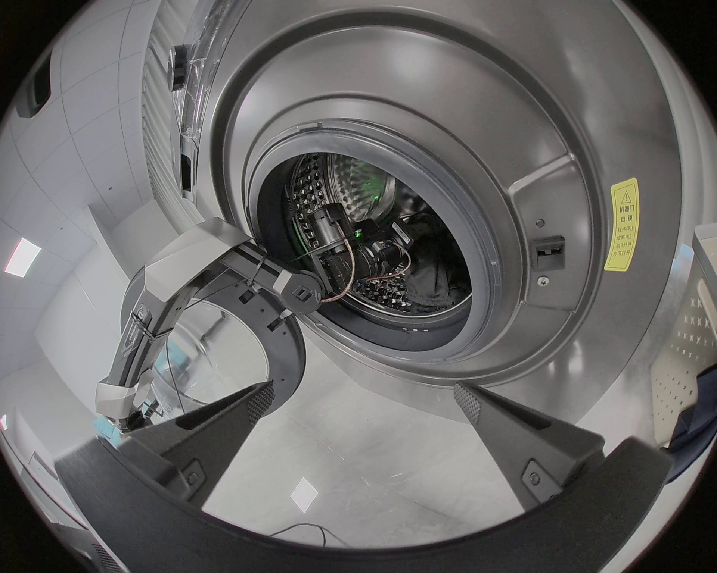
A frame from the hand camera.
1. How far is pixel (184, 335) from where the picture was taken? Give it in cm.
28.3 cm
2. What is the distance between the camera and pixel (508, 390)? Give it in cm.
19.0 cm
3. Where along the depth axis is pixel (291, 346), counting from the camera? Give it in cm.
37.7 cm
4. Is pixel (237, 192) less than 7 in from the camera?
no
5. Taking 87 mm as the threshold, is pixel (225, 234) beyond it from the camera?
yes
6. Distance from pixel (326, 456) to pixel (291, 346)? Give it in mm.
425 mm
